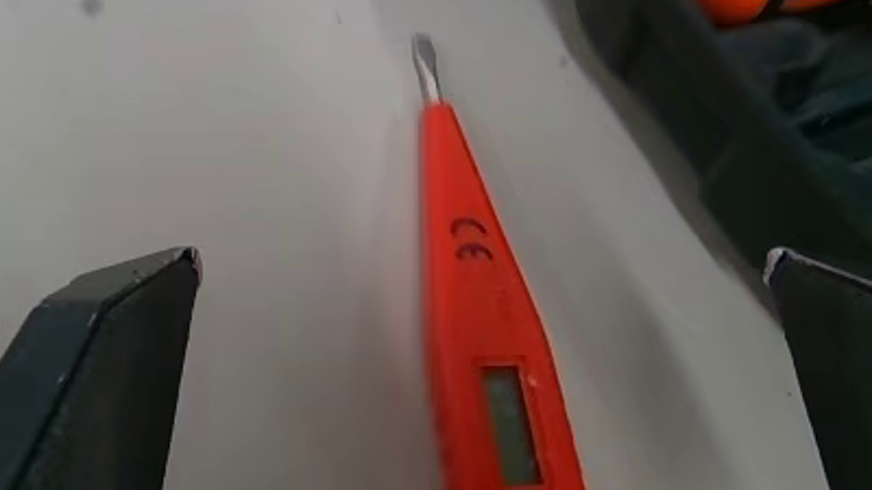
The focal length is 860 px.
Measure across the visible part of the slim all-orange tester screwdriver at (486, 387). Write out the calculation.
Actual size ≈ 1.8 cm
Edges: (434, 400), (555, 371)
Size in the image = √((555 - 434)² + (400 - 371)²) = 124 px
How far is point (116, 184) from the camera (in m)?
0.13
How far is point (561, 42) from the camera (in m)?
0.17
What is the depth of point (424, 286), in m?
0.13
